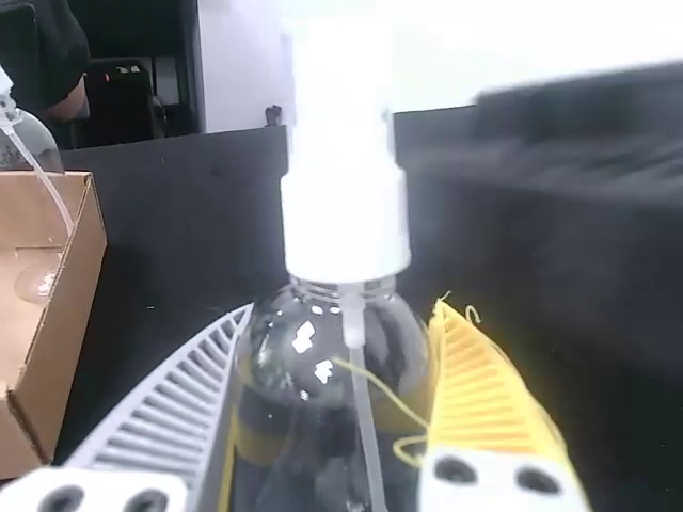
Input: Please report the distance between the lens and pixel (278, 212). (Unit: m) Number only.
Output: 0.39
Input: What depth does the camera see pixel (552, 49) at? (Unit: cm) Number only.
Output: 82
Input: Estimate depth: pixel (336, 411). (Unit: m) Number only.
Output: 0.10
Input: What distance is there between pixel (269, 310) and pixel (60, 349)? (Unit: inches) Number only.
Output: 7
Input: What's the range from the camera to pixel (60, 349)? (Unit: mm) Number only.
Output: 233
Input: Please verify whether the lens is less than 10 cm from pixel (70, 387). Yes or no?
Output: no
